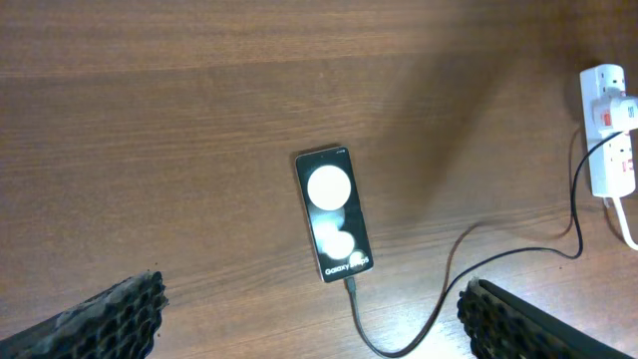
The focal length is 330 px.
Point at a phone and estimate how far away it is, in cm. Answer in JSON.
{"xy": [324, 166], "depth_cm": 40.9}
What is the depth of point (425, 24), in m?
0.455
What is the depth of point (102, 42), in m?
0.358
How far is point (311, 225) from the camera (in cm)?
40.7
